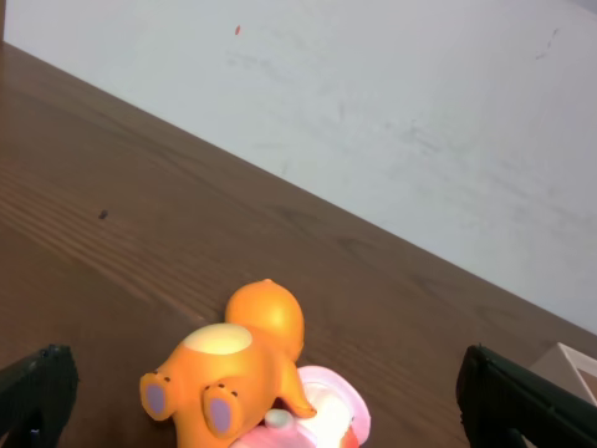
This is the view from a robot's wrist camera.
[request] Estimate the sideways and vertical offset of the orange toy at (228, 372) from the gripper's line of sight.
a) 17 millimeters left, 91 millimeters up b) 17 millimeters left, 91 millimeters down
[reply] b)
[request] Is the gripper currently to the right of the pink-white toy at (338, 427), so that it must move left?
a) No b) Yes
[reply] a)
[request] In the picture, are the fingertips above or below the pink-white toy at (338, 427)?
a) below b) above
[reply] b)
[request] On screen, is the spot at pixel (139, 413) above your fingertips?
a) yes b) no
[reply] b)
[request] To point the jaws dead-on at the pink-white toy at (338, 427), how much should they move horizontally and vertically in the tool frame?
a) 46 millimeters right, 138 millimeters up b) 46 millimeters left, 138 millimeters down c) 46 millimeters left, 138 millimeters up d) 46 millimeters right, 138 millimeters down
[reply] d)
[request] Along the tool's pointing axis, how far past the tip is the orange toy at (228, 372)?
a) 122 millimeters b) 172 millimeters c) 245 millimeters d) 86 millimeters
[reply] d)
